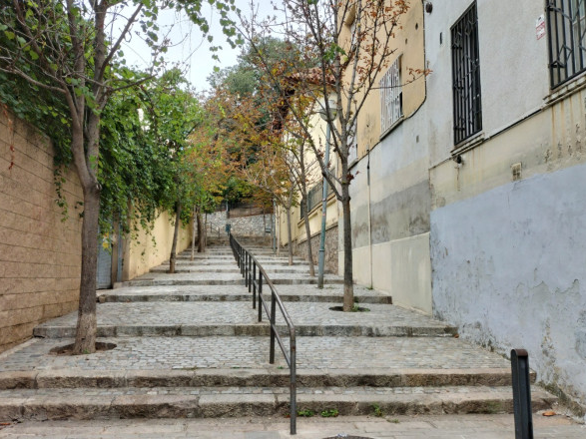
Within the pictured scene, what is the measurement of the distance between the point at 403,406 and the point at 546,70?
3.55m

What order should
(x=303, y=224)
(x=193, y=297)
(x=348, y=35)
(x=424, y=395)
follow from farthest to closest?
(x=303, y=224)
(x=348, y=35)
(x=193, y=297)
(x=424, y=395)

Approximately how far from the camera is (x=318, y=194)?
16.8 meters

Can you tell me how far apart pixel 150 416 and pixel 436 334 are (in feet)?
13.6

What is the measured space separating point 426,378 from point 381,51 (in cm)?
749

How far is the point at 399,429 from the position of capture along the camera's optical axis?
13.5ft

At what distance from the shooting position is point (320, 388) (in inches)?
190

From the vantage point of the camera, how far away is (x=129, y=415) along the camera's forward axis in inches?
167

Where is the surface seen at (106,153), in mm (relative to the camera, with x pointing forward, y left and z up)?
(8207, 3212, 1142)

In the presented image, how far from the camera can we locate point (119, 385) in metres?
4.65

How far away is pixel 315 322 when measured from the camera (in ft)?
23.6

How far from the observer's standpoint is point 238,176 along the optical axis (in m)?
17.3

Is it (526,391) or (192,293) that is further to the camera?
(192,293)

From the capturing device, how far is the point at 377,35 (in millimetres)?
10554

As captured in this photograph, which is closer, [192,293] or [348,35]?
[192,293]

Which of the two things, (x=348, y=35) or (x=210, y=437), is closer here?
(x=210, y=437)

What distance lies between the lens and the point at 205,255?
19.9 m

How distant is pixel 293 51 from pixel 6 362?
7.13m

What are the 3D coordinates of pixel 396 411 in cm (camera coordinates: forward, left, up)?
(450, -96, -178)

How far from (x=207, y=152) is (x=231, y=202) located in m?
18.8

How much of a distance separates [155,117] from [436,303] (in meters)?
4.94

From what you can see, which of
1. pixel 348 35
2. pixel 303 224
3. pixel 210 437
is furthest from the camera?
pixel 303 224

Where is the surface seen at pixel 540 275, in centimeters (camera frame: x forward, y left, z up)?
(484, -243, -55)
